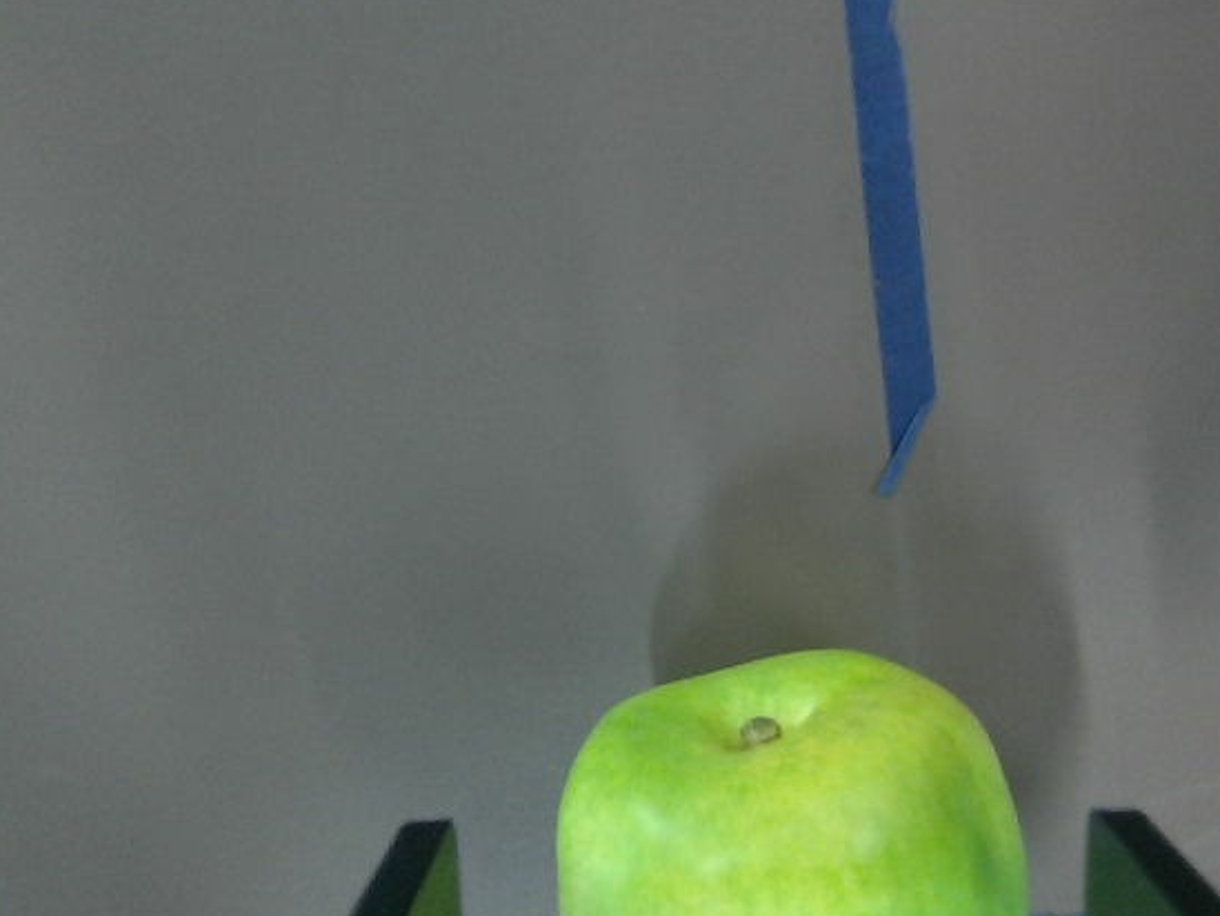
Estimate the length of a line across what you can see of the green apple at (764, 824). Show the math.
True size: about 8.0 cm
Edges: (558, 824), (1016, 824)
Apparent size = 1016 - 558 = 458 px
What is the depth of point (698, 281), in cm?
20.3
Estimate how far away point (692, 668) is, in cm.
21.8
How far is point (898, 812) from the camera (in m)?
0.17
